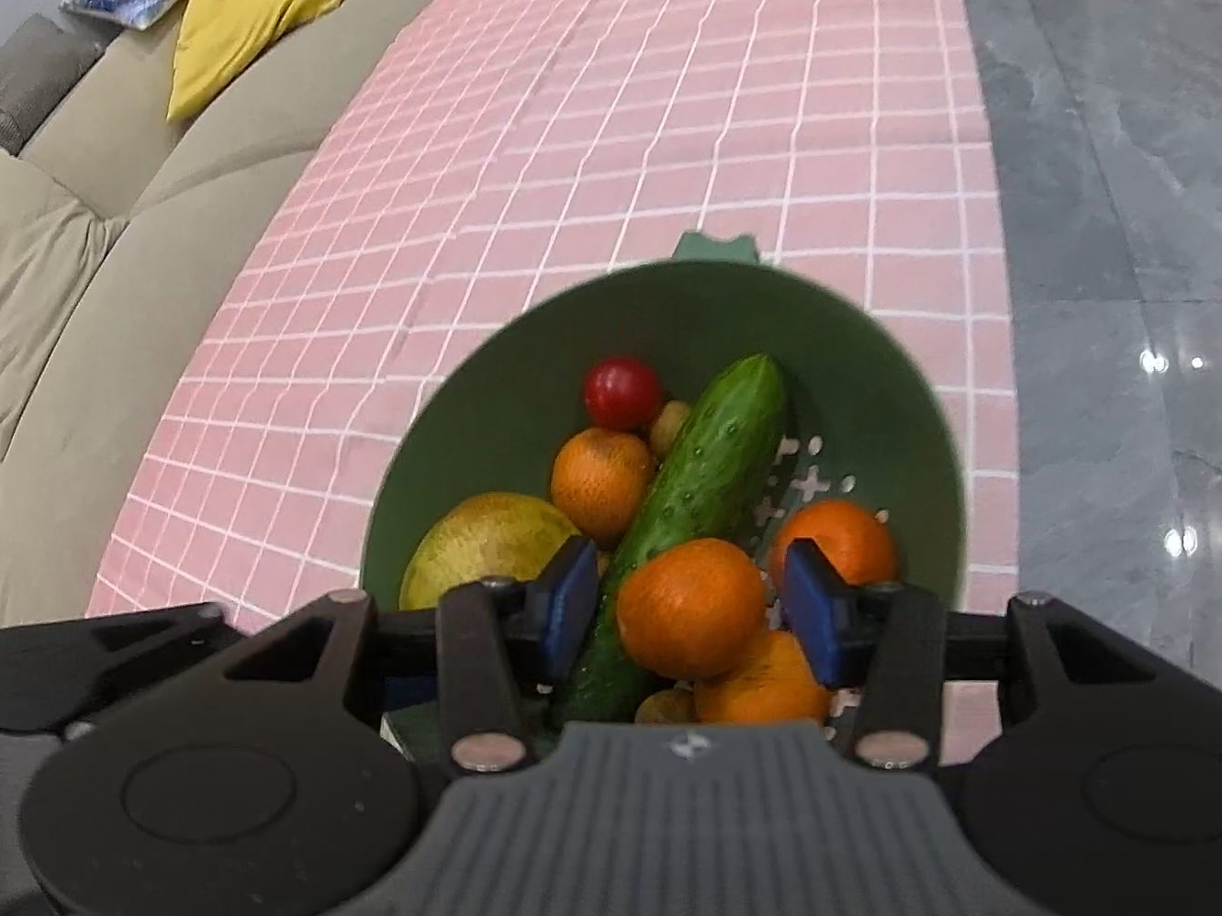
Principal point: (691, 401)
<question>Hey, could you tell me where the cucumber sits relative to the gripper camera? Give me x, y, z in m, with the axes defined as x right, y down, z forward.</question>
<answer>(0.008, 0.027, 0.235)</answer>
